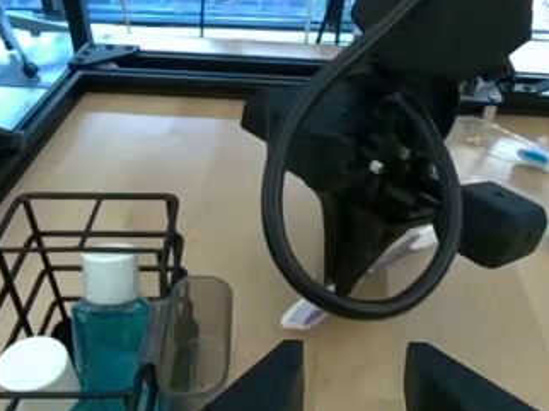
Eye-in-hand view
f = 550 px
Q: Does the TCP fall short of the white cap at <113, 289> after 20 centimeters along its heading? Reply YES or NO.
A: NO.
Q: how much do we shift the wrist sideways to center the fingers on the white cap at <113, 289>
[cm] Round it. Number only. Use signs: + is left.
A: +9
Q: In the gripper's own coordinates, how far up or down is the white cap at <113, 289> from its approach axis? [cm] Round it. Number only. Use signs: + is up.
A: -3
